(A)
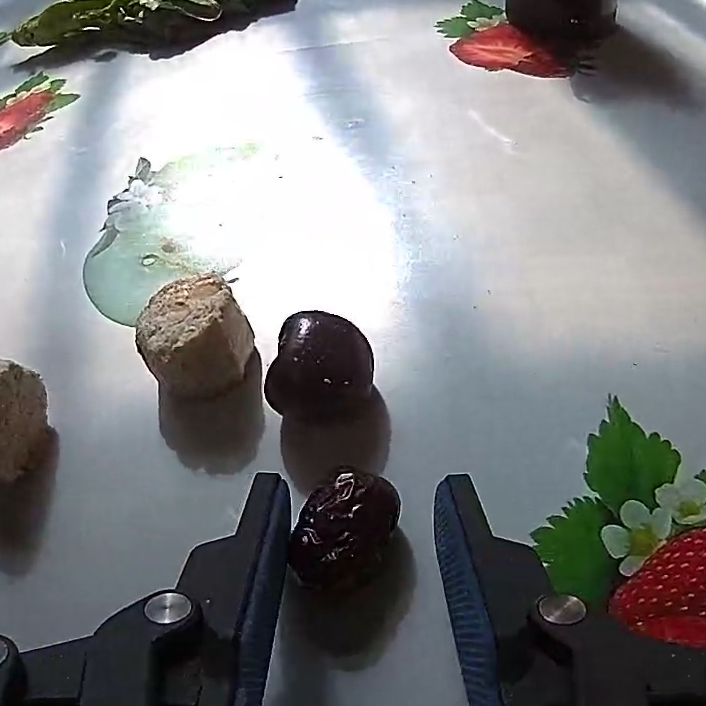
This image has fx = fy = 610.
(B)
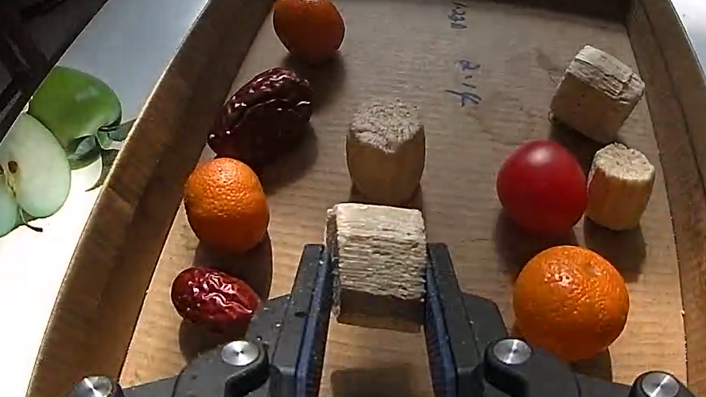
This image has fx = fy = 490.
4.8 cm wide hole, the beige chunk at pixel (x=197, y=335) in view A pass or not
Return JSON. {"result": true}
